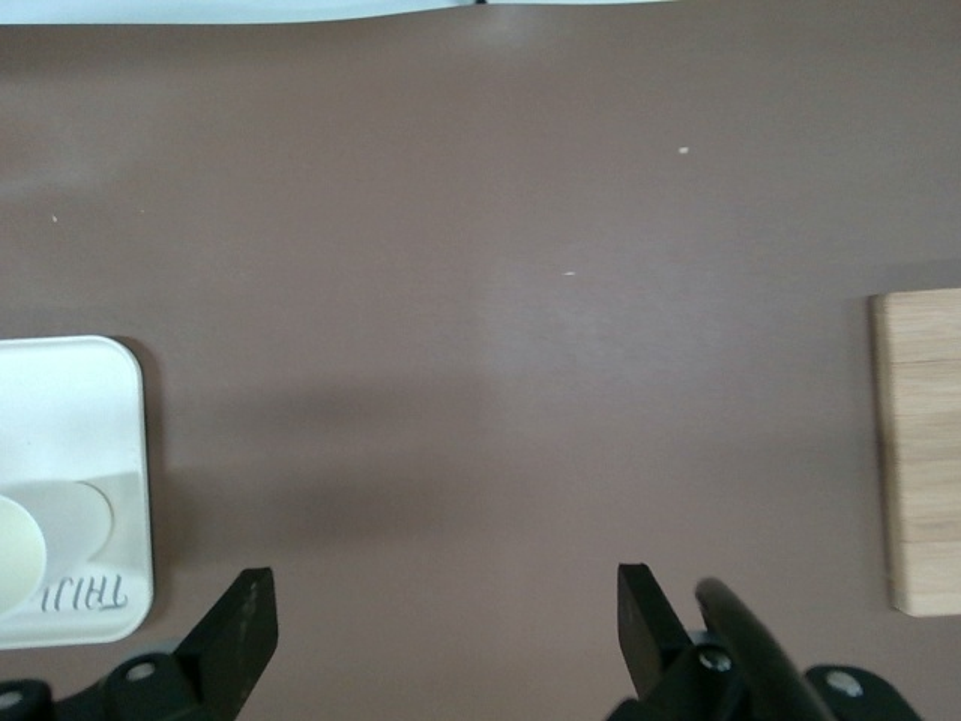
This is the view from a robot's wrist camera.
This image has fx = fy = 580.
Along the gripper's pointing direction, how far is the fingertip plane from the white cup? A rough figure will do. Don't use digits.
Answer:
nineteen centimetres
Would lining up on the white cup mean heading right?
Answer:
no
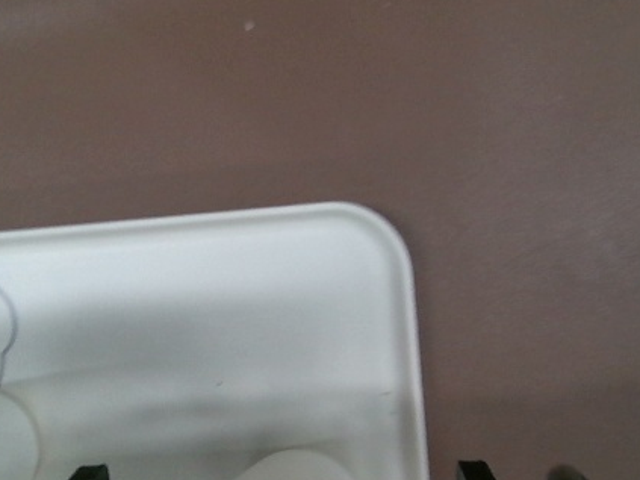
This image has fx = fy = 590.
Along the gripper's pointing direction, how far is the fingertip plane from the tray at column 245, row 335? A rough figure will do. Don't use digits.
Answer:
ten centimetres
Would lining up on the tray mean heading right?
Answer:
no
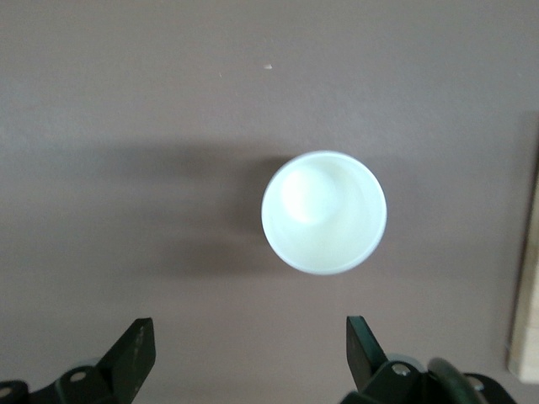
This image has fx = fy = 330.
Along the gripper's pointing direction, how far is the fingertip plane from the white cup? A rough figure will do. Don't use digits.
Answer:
eleven centimetres
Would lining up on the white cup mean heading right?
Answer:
yes
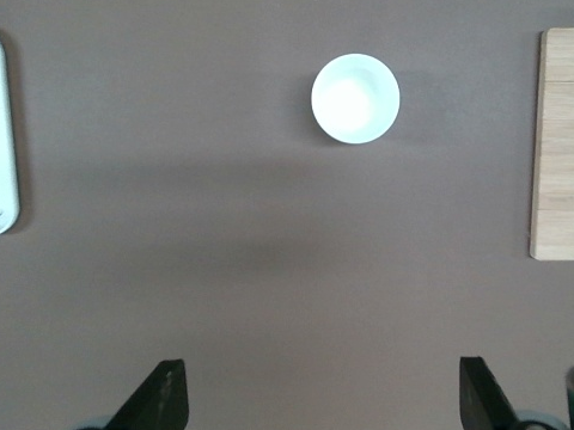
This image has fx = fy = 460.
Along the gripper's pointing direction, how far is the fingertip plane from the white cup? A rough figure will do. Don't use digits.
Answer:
thirty-two centimetres
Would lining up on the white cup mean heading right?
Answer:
yes
